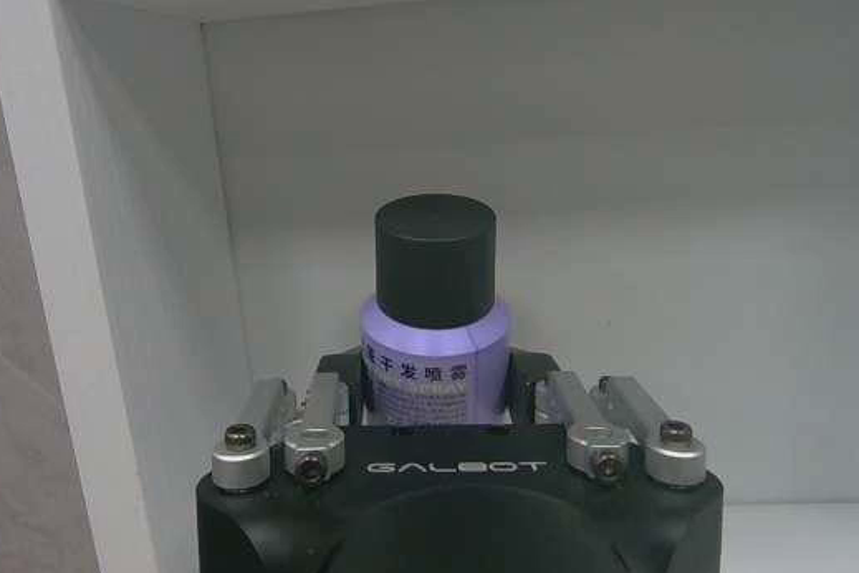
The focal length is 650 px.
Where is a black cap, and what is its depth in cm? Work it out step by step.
Location: (416, 280)
Edges: (376, 261), (494, 261)
Size in pixels = 494 - 376 = 118 px
Actual size: about 3.2 cm
Depth = focal length * actual size / size in pixels = 650 * 3.2 / 118 = 17.6 cm
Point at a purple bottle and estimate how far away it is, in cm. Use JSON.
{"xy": [434, 322], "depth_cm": 17.5}
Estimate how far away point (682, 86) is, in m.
0.230
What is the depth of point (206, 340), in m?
0.224
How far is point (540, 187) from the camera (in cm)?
24.2
